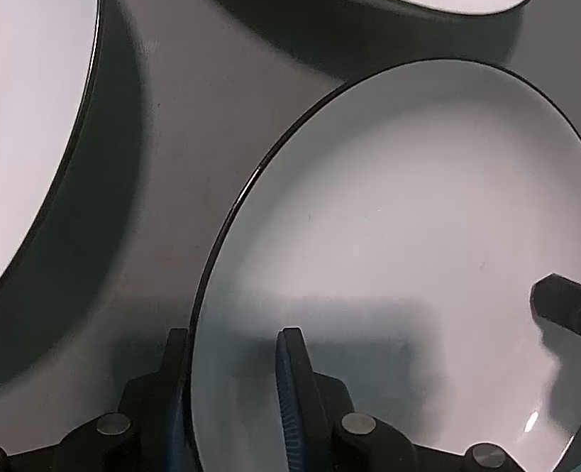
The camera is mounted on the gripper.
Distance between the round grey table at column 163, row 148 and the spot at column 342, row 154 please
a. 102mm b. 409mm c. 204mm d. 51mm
d
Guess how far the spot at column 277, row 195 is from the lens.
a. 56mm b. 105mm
b
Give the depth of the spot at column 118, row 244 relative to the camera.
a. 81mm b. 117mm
b
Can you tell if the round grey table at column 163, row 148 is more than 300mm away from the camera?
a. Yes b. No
b
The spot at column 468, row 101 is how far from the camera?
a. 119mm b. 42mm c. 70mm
a
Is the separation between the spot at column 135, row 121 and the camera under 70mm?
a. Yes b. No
b
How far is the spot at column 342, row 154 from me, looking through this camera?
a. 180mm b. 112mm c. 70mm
b
